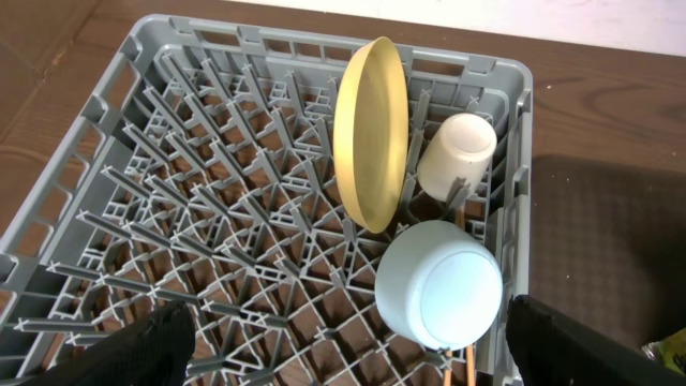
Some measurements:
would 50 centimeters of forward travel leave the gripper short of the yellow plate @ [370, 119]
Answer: No
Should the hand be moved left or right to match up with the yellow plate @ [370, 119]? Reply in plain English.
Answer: Right.
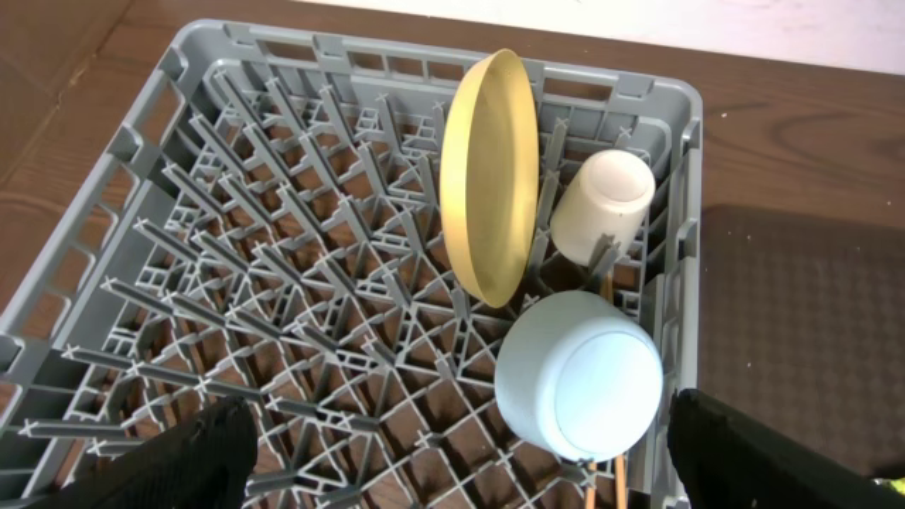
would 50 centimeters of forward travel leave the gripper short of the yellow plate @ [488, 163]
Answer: No
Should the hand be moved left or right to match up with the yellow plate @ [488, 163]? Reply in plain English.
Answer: Right.
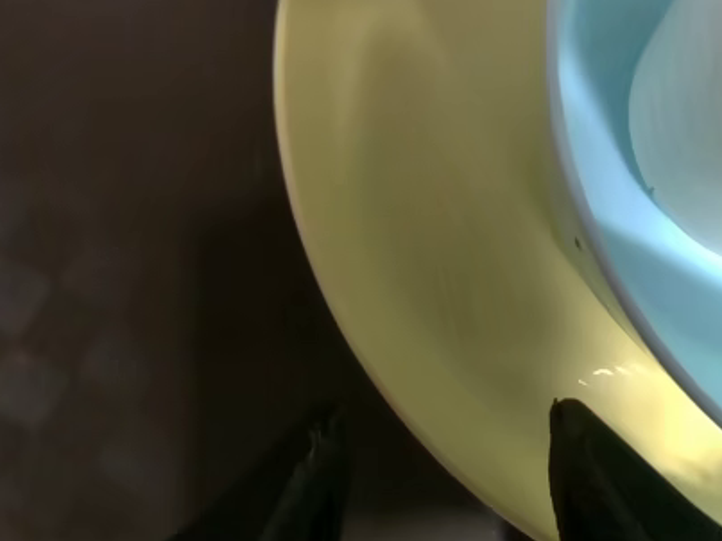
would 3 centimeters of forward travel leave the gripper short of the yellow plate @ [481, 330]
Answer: No
